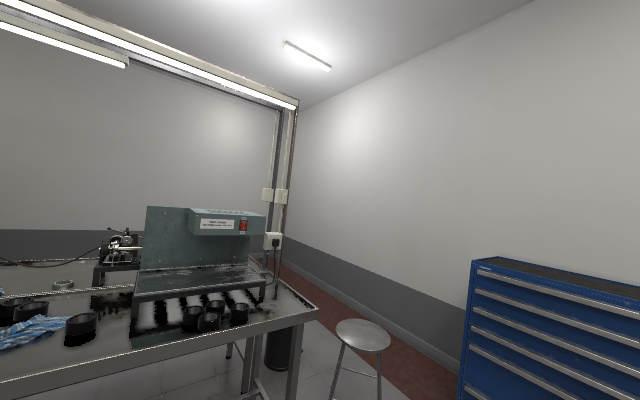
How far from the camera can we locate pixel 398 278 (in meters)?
2.289

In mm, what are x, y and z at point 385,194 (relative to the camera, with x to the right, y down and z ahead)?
(714, -60, 2511)

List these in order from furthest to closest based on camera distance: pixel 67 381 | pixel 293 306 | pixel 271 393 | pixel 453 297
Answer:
pixel 453 297 → pixel 271 393 → pixel 293 306 → pixel 67 381

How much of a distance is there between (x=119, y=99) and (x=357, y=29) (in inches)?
126.56

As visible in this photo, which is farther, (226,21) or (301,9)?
(226,21)

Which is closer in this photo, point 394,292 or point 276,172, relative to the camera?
point 276,172

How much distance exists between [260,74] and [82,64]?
7.184ft

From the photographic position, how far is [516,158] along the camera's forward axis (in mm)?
1627

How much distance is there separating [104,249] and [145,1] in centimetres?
231.8

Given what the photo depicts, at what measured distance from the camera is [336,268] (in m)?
3.038

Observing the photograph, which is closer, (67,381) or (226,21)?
(67,381)

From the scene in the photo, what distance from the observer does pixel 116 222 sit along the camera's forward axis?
3166mm

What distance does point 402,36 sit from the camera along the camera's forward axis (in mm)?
2108

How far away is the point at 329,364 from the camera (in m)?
1.739

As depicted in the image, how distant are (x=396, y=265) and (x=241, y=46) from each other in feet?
9.371

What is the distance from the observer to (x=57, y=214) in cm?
283.9

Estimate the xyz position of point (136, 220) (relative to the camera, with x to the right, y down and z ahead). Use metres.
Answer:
(-2.623, 0.293, 3.291)

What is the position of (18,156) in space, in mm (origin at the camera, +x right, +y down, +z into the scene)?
(-3448, -498, 2633)

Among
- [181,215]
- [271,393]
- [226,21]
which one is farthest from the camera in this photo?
[226,21]

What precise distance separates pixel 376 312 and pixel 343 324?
1.264 m

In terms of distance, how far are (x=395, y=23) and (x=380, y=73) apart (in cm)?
76.3

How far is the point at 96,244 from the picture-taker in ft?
10.046

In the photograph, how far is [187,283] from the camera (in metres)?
0.921
